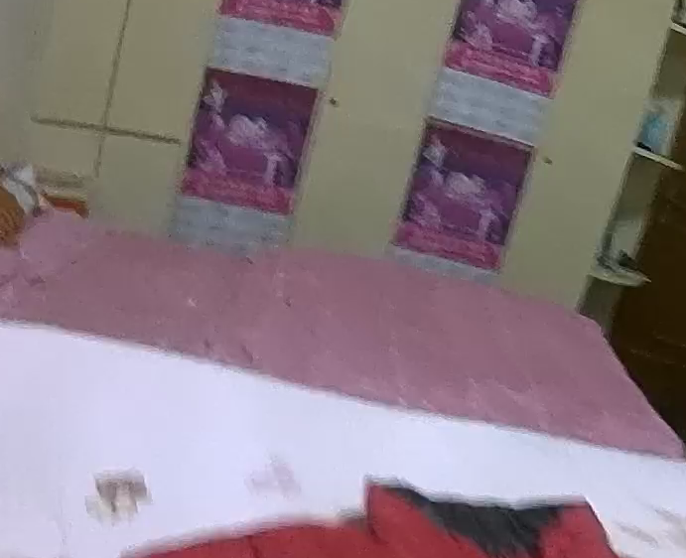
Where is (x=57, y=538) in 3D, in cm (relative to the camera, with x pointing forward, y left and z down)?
(37.9, 16.4, 14.1)

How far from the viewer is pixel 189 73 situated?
2.338 m

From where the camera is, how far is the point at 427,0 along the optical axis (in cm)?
229.9

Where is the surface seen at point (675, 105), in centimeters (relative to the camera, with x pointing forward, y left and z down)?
(281.1, -135.5, -77.1)

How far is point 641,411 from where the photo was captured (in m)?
1.527

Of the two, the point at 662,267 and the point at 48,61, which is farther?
the point at 662,267

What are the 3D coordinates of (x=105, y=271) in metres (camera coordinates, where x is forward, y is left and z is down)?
(1.680, 0.553, -0.031)

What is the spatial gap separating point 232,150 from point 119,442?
201.0cm

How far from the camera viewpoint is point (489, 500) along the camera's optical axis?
54.6 cm

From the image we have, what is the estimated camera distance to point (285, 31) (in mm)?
2316

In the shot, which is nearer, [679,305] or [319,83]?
[319,83]

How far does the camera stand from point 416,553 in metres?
0.417

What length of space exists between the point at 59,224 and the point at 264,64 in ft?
2.904

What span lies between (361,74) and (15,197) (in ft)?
3.858

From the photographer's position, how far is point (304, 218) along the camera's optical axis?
2489mm

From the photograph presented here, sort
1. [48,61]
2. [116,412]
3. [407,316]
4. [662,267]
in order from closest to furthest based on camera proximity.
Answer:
[116,412]
[407,316]
[48,61]
[662,267]

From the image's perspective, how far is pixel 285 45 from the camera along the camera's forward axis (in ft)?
7.641

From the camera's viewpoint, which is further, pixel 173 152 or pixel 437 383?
pixel 173 152

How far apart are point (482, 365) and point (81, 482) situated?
1226 millimetres

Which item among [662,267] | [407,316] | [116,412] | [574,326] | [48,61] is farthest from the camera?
[662,267]

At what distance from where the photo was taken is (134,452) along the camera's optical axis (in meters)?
0.486

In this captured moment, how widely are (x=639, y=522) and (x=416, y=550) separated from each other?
0.843ft

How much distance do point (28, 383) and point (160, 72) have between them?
6.521 feet
